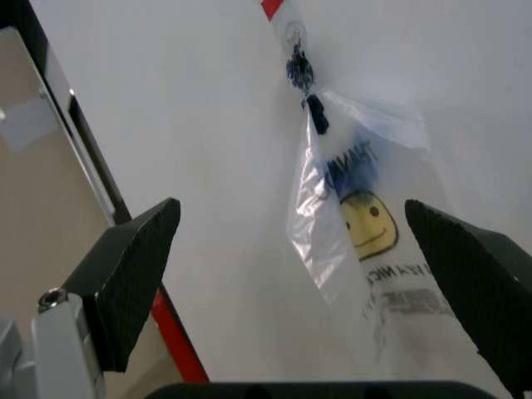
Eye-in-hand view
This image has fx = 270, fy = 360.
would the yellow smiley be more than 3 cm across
yes

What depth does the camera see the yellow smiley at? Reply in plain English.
It's about 42.4 cm away.

